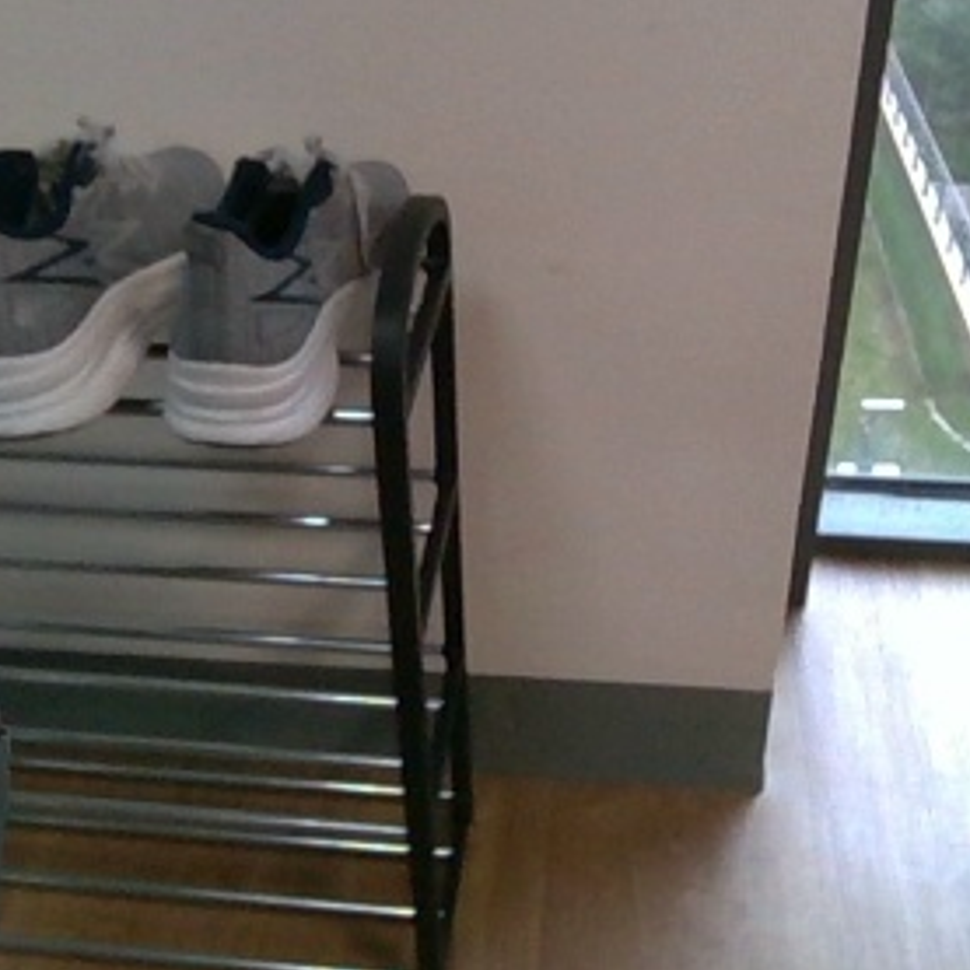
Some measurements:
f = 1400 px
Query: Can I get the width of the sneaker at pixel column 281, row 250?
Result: Close to 3.3 inches.
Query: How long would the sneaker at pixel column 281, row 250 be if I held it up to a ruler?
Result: close to 6.3 inches
